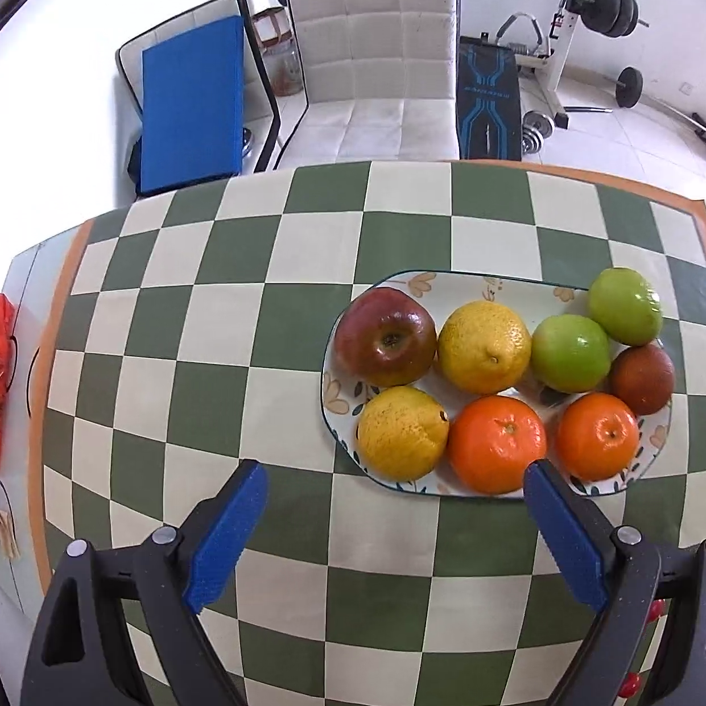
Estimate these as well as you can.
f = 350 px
Which way would you flick the green apple seen at x=569, y=359, right or left from the camera's view, to shrink its gap to the red apple seen at x=385, y=338?
left

If a robot used the red apple seen at x=385, y=338's position as its estimate of where the green apple seen at x=569, y=359 is, which way would that estimate be off in the image, left or right?
left

